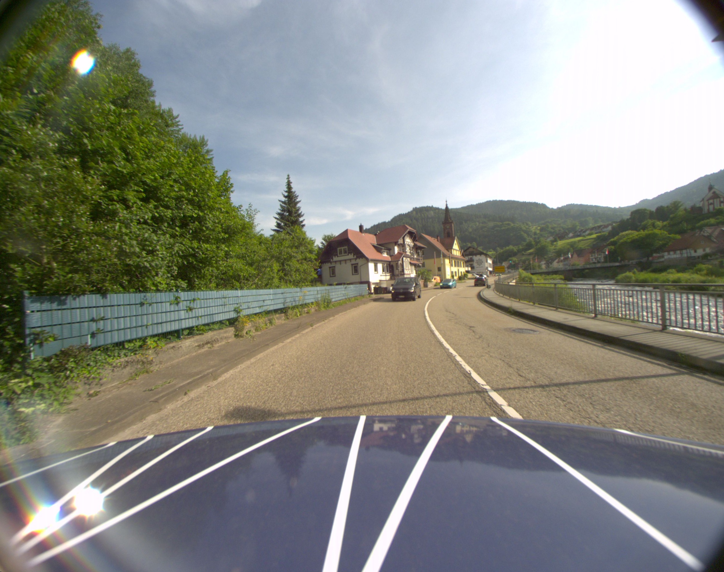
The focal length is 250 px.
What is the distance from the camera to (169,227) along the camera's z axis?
20.3 feet

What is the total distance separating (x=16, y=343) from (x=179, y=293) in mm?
2960

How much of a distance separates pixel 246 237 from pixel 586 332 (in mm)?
10891

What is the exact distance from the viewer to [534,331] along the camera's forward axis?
28.7 feet

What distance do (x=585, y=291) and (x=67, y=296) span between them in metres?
13.4

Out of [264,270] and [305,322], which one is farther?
[264,270]

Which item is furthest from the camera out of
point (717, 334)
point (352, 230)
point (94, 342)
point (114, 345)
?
point (352, 230)

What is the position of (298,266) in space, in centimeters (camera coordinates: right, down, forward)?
(-618, -215, 2431)

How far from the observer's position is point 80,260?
3.48 m

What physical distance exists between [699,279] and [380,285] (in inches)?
2267

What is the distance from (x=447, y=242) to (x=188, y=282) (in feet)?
252

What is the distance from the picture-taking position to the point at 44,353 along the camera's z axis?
10.6ft

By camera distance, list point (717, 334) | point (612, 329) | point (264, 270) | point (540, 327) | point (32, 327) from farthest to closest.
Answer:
point (264, 270), point (540, 327), point (612, 329), point (717, 334), point (32, 327)

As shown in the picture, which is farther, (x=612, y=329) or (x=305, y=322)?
(x=305, y=322)

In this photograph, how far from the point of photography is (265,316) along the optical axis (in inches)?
390

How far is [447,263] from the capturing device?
67696mm

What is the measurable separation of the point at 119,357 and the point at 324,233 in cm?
4671

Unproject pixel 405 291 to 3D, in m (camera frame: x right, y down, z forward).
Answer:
(3.48, 0.21, 20.91)

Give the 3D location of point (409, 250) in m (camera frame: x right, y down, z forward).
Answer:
(7.93, -6.56, 43.65)

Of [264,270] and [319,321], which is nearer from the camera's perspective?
[319,321]

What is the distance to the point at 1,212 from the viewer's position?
2.93 m

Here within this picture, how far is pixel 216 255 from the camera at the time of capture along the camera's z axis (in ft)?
23.3

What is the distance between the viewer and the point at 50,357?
3.32 metres
